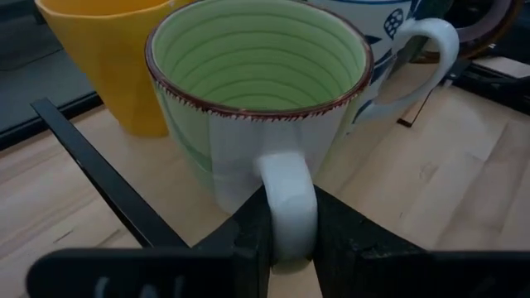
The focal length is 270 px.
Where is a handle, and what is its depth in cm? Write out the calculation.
Location: (282, 166)
Edge pixels: (280, 153), (303, 265)
Apparent size = √((303 − 280)² + (265 − 153)²) = 114 px
True size ≈ 4.0 cm
Distance = focal length × true size / apparent size = 270 × 4.0 / 114 = 9.5 cm
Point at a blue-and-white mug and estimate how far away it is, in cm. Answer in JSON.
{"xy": [382, 17], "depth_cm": 13.4}
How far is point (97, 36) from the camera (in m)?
0.14
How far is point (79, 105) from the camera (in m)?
0.44
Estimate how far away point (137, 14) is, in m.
0.14
